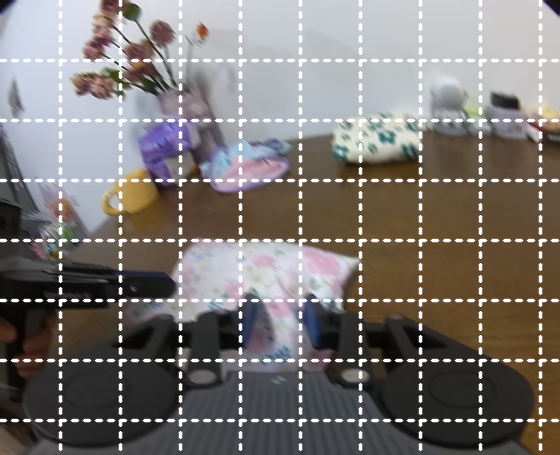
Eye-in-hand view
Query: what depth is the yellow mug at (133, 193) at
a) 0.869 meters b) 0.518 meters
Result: b
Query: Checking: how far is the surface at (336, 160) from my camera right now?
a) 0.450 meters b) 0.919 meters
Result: a
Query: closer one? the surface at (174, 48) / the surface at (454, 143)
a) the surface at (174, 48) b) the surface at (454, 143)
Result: b
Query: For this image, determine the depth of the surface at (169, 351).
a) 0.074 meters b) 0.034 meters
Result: a
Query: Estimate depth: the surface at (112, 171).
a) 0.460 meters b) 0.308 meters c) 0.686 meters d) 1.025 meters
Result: d
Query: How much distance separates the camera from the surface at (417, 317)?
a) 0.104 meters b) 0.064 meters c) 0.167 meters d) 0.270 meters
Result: c
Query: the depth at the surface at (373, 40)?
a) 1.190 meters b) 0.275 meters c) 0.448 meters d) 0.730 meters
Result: c
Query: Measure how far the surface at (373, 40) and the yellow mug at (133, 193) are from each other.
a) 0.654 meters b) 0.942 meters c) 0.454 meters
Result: a
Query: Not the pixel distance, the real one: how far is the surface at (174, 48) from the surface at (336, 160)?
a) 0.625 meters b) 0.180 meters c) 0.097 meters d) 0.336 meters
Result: a
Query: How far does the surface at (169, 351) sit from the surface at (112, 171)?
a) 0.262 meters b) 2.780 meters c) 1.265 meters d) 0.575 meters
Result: c
